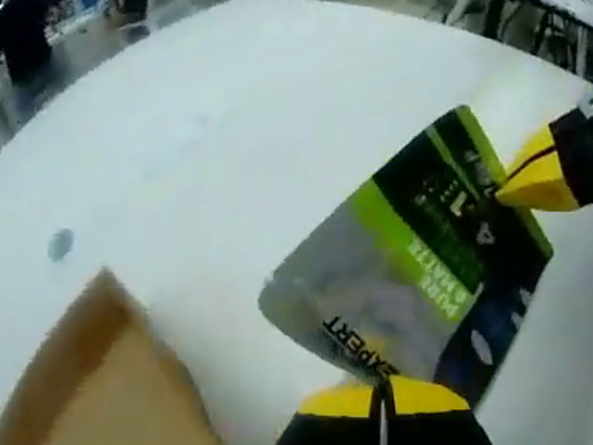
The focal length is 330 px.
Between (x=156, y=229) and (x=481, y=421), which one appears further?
(x=156, y=229)

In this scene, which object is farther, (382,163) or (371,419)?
(382,163)

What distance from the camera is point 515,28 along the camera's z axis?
4.566ft

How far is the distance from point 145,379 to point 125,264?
107mm

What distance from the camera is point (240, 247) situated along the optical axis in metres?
0.241

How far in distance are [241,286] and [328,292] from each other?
11.4cm

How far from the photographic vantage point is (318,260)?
12.1cm

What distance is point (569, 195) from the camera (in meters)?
0.111

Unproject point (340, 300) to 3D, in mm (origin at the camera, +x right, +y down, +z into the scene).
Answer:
(16, 29, 120)

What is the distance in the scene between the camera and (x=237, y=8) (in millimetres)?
726

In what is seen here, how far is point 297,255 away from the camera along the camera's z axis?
12.0 cm

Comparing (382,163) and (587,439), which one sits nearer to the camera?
(587,439)

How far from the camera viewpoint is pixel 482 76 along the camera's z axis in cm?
36.2

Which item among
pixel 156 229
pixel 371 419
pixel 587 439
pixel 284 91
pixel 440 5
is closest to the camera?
pixel 371 419

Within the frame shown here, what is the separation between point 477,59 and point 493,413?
18.83 inches

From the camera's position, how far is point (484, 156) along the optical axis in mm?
154

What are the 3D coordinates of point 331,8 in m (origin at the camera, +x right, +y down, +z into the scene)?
(0.045, -0.471, 0.610)

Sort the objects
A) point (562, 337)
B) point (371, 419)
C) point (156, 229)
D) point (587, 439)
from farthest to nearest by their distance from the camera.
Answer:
point (156, 229) > point (562, 337) > point (587, 439) > point (371, 419)

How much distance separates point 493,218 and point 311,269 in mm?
108

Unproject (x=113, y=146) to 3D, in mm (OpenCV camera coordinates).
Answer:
(-247, -98, 374)

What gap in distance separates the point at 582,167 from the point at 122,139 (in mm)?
459

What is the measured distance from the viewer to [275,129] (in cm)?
32.6

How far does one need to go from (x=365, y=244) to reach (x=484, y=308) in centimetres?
7.5
